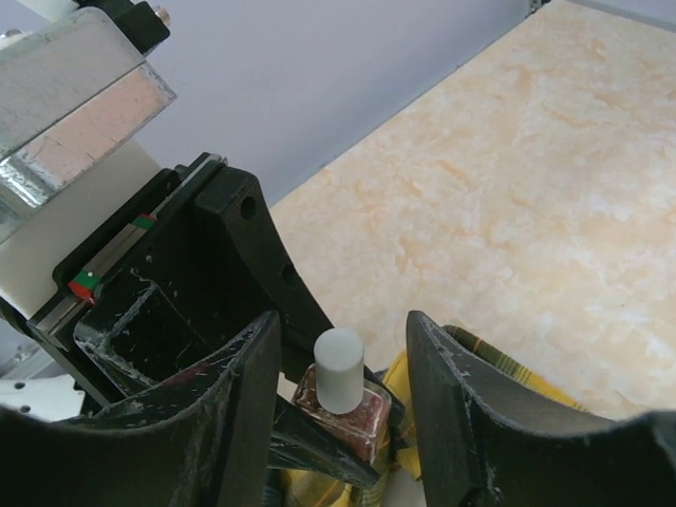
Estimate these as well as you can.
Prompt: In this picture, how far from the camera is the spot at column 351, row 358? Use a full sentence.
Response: The spot at column 351, row 358 has a depth from the camera of 137 mm.

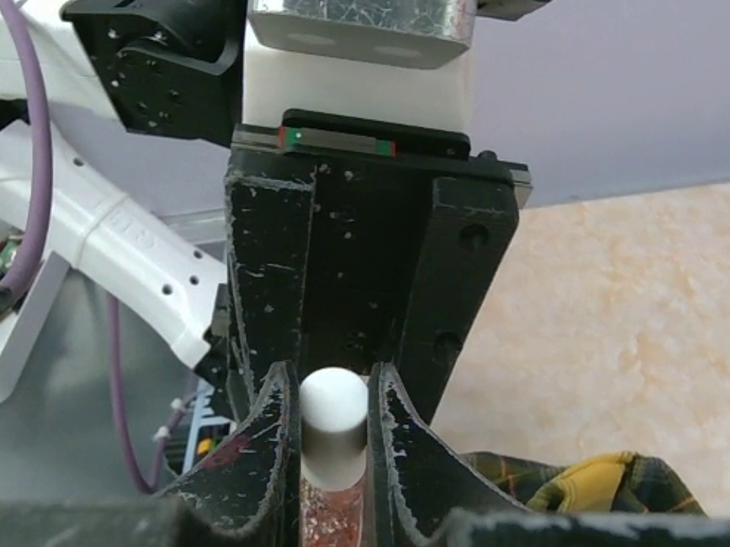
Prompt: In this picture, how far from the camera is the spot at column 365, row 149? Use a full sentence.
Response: The spot at column 365, row 149 has a depth from the camera of 159 mm.

